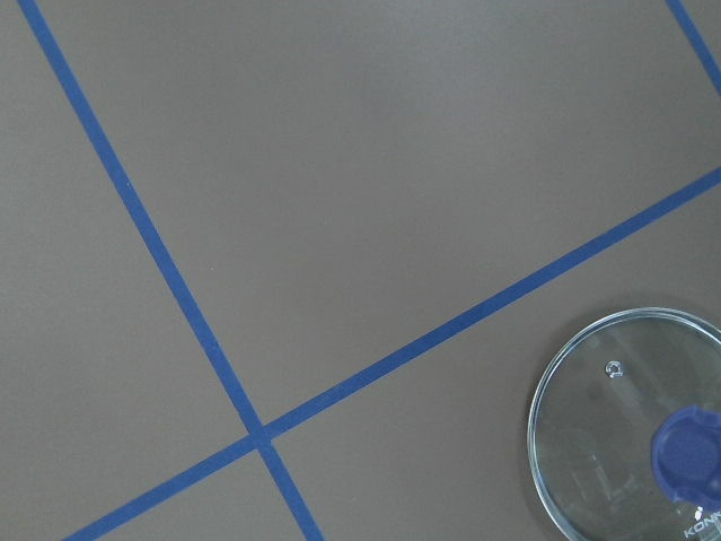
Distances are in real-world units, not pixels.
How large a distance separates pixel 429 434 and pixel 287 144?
0.22 meters

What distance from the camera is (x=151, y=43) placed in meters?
0.35

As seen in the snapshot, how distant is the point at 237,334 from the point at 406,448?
0.13m

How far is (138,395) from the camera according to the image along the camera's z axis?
0.34m

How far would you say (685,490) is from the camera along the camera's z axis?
300mm

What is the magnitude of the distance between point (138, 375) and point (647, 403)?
0.34 m

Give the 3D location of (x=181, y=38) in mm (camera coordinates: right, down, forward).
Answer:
(-121, -156, 353)

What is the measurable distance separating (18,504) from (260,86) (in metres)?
0.31

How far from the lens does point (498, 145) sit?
0.36 m

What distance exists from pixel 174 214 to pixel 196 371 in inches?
4.09

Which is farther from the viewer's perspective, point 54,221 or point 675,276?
point 675,276

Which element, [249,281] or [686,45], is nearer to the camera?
[249,281]

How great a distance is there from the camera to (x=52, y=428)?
33.2 cm

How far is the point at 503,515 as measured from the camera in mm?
347

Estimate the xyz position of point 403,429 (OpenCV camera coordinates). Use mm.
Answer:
(28, 105, 346)

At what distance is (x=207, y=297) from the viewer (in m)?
0.34

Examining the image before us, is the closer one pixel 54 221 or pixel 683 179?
pixel 54 221

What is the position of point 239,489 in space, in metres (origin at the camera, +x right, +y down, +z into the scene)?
(-0.078, 0.141, 0.337)

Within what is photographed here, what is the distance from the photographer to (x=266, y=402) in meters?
0.34

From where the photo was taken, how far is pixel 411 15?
365 millimetres

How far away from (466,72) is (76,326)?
0.31 m
